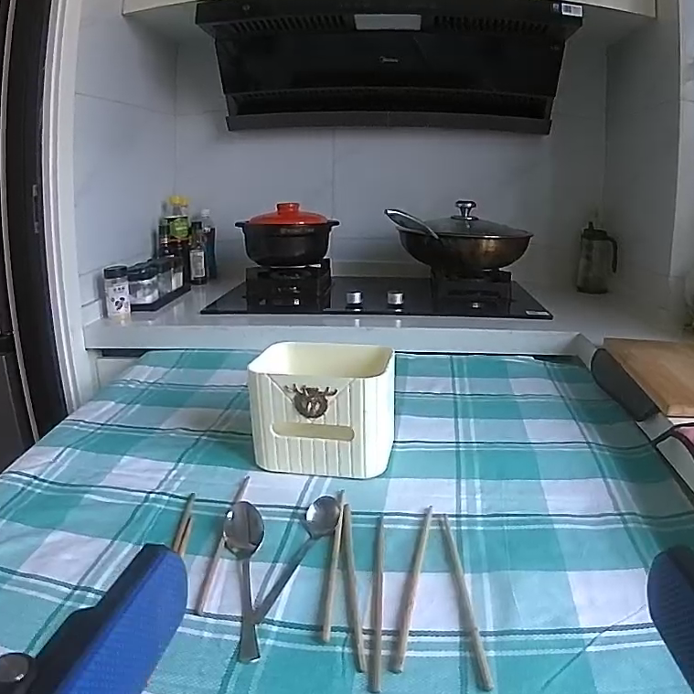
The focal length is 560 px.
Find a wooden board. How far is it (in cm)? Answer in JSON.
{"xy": [687, 378], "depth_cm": 77.6}
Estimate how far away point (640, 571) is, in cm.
48.5
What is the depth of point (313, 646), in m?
0.398
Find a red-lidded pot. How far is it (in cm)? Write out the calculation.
Pixel: (290, 237)
Opposite edges: (244, 235), (329, 235)
Size in pixels = 329 - 244 = 85 px
Physical size ≈ 20.4 cm
Distance from the camera = focal length · physical size / size in pixels = 560 · 20.4 / 85 = 134.4 cm
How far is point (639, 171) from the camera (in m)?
1.261
